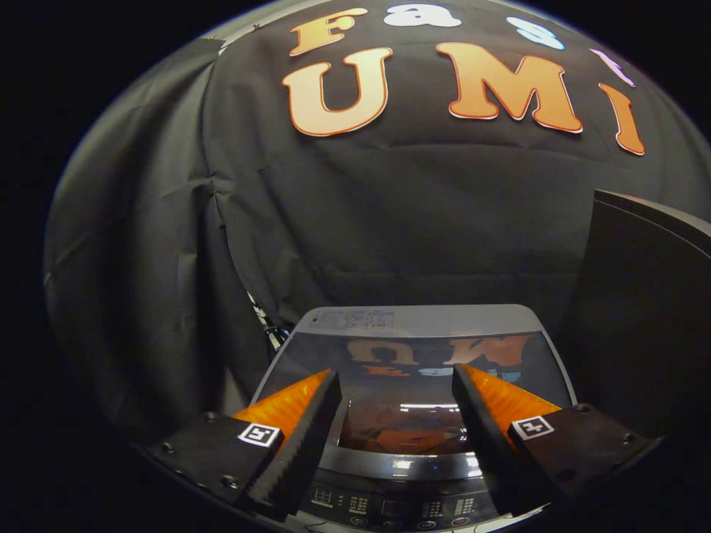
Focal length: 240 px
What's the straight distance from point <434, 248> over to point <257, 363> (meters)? roughly 0.804 meters
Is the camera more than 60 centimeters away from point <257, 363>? yes
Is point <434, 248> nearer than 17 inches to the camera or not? no
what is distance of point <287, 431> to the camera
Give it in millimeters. roughly 79 millimeters
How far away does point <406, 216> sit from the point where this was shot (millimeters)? roughly 594 millimeters
